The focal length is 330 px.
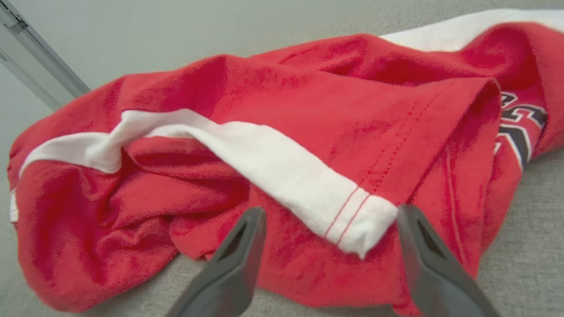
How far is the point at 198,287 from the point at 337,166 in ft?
0.214

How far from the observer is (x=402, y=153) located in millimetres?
115

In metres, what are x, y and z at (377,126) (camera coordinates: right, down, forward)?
(0.036, -0.012, 0.126)

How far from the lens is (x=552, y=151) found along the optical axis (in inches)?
5.06

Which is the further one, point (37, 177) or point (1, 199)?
point (1, 199)

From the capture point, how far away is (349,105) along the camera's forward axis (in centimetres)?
14.1

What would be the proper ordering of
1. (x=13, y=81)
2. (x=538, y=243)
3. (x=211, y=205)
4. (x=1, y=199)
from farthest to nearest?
(x=13, y=81) > (x=1, y=199) > (x=211, y=205) > (x=538, y=243)

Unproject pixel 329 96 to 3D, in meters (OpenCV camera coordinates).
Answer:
(0.022, -0.028, 0.155)

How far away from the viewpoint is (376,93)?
141 mm

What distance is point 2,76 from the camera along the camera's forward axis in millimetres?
995

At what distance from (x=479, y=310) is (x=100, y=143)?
191 millimetres

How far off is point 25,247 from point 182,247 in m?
0.078

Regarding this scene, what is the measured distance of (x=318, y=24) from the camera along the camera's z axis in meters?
0.354

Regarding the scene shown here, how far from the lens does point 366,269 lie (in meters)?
0.109

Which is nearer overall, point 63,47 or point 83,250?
point 83,250

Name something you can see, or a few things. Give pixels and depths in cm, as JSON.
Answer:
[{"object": "garment", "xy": [267, 150], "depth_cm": 13.6}]

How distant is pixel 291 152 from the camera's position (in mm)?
130

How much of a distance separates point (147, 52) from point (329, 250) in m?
0.965
